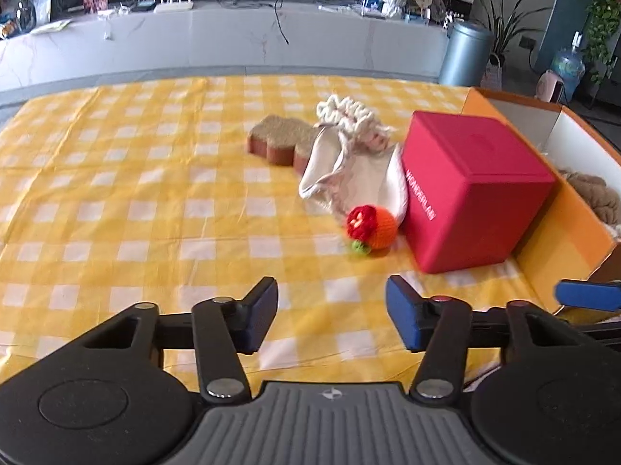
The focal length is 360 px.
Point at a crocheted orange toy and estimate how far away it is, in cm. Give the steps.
Position in the image: (371, 226)
Edge pixels: (347, 233), (395, 222)
Apparent size = √((395 − 347)² + (233 − 222)²) = 49 px
Real size ≈ 4.7 cm
Distance from the camera = focal length × real size ÷ apparent size = 360 × 4.7 ÷ 49 = 34.5 cm
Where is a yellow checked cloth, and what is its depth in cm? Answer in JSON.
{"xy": [110, 198], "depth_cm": 33.8}
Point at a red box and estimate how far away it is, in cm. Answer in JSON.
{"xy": [477, 183], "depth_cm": 26.1}
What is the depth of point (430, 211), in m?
0.312
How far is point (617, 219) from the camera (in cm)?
34.9
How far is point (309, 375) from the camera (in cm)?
23.9
